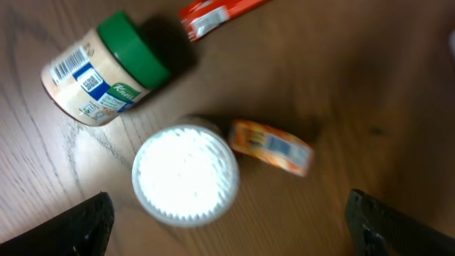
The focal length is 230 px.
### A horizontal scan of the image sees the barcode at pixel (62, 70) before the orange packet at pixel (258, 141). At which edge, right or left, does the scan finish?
right

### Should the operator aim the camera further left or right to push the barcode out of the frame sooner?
right

